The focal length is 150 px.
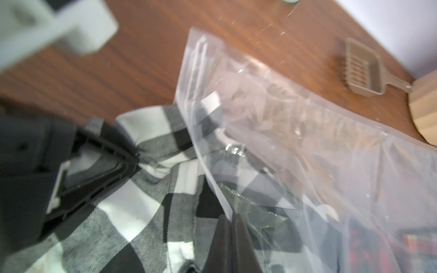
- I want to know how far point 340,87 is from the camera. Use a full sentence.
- The estimated depth of point 340,87 from the camera is 341 millimetres.
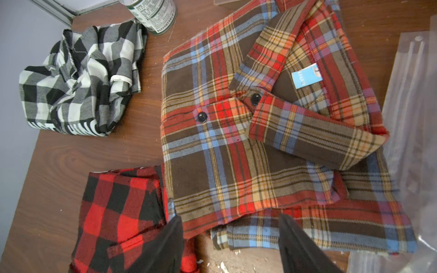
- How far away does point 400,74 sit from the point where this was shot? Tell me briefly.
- Looking through the camera, point 400,74 is about 175 millimetres away.
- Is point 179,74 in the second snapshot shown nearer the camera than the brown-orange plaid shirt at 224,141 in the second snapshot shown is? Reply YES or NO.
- NO.
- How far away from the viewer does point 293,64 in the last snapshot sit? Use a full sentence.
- The distance between the lens and point 293,64 in the last snapshot is 200 millimetres.
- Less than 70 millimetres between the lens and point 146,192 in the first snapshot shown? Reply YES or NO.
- NO.
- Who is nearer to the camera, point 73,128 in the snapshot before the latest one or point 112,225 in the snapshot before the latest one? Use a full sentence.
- Measured from the camera, the closer of point 73,128 in the snapshot before the latest one and point 112,225 in the snapshot before the latest one is point 73,128 in the snapshot before the latest one.
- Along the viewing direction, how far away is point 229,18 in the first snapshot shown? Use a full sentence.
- The image puts point 229,18 in the first snapshot shown at a depth of 285 millimetres.
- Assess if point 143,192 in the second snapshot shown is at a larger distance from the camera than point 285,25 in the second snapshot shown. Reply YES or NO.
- YES.
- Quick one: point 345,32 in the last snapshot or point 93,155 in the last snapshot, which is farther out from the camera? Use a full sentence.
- Depth comparison of point 93,155 in the last snapshot and point 345,32 in the last snapshot: the farther is point 93,155 in the last snapshot.
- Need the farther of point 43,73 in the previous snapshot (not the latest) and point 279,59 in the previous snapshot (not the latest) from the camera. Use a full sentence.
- Looking at point 43,73 in the previous snapshot (not the latest) and point 279,59 in the previous snapshot (not the latest), the one further back is point 279,59 in the previous snapshot (not the latest).
